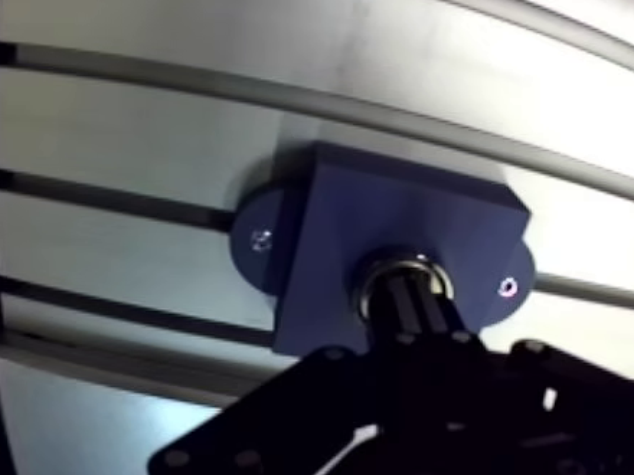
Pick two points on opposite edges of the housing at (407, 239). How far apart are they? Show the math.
Real size ≈ 10.4 cm
Edges: (231, 257), (527, 227)
Apparent size = sqrt((527 - 231)^2 + (257 - 227)^2) = 298 px
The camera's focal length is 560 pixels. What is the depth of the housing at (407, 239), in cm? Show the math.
Distance = focal length * real size / apparent size = 560 * 10.4 / 298 = 19.5 cm
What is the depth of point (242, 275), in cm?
21.4
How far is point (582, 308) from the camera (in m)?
0.225
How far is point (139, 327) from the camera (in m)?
0.226
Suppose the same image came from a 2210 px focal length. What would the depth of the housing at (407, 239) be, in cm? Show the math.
Distance = focal length * real size / apparent size = 2210 * 10.4 / 298 = 77.1 cm
